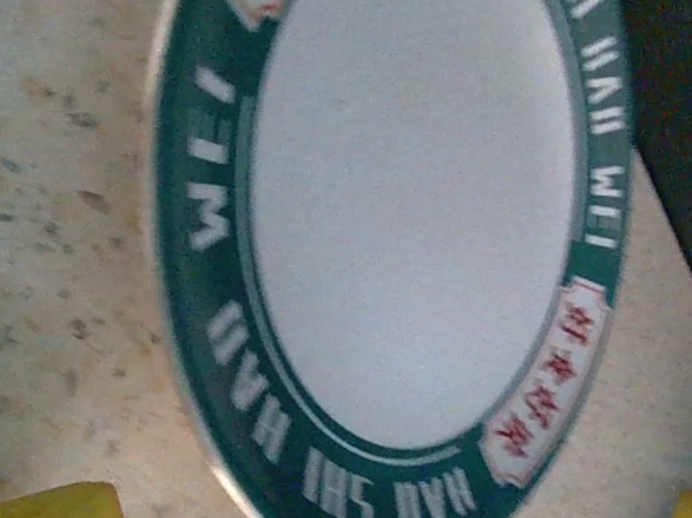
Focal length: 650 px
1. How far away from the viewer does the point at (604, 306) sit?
Close to 8.4 in.
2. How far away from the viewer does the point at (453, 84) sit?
Close to 6.3 in.
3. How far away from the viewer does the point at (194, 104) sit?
Close to 3.9 in.
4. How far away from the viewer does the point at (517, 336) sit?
Close to 7.6 in.
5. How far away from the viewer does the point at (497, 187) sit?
Close to 7.1 in.
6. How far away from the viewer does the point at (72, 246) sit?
Close to 4.0 in.
